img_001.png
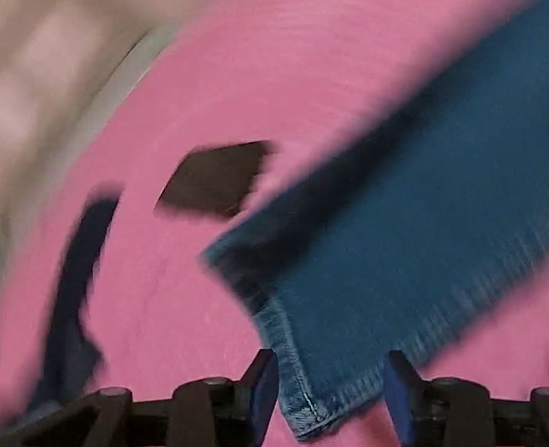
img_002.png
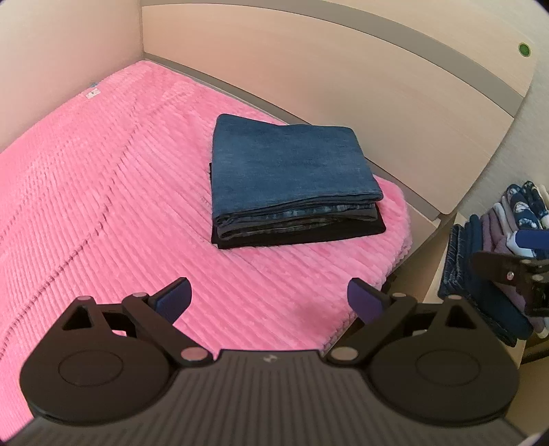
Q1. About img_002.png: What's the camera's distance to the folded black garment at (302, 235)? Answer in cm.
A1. 47.2 cm

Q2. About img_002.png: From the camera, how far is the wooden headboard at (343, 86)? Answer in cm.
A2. 51.9 cm

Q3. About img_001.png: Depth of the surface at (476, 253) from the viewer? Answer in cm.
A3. 21.4 cm

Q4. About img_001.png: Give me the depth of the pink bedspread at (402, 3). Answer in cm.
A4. 41.0 cm

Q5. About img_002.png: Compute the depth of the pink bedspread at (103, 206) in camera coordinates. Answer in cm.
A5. 51.2 cm

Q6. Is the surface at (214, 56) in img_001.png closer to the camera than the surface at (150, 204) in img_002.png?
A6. no

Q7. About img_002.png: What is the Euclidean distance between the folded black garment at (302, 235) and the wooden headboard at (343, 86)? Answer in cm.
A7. 35.8 cm

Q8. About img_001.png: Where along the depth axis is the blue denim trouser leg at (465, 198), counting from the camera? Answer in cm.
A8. 23.6 cm

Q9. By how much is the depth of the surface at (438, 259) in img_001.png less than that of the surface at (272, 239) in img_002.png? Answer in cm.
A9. 23.7 cm

